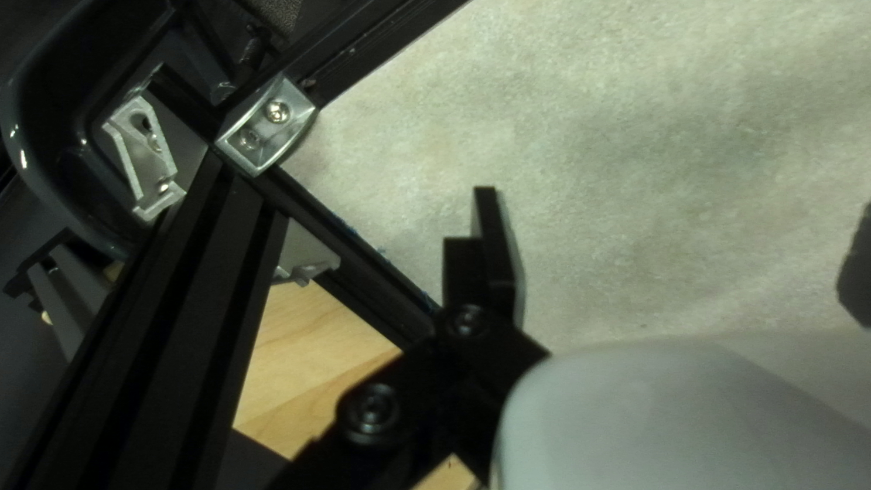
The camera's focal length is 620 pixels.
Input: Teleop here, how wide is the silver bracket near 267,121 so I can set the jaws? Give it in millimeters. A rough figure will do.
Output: 23 millimeters
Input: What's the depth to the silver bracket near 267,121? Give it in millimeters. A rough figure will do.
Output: 226 millimeters
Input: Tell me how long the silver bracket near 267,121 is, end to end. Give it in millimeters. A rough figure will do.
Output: 35 millimeters
